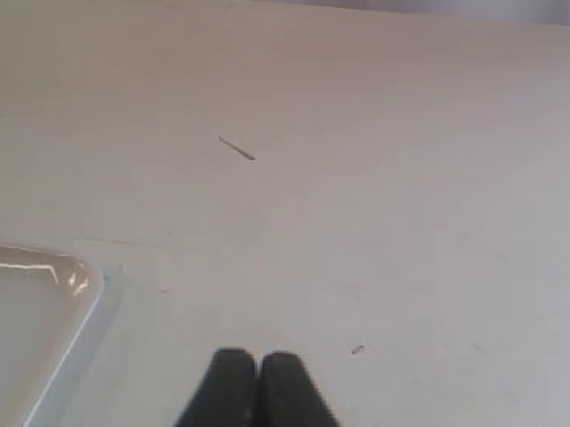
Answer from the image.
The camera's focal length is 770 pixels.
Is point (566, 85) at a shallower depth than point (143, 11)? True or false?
True.

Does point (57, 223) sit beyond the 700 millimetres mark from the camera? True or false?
False.

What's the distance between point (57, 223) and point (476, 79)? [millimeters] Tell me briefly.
I'd say 312 millimetres.

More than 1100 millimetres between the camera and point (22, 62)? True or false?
False.

